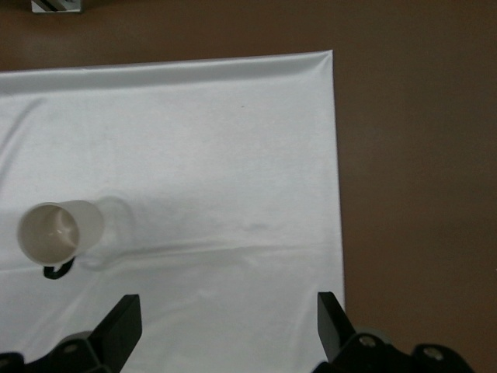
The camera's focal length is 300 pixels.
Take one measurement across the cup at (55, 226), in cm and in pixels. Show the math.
True size ≈ 10.3 cm
Opposite edges: (35, 206), (82, 253)
Size in pixels = √((82 - 35)² + (253 - 206)²) = 66 px
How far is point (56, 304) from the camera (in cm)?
53.3
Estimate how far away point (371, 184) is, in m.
0.532
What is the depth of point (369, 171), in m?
0.531
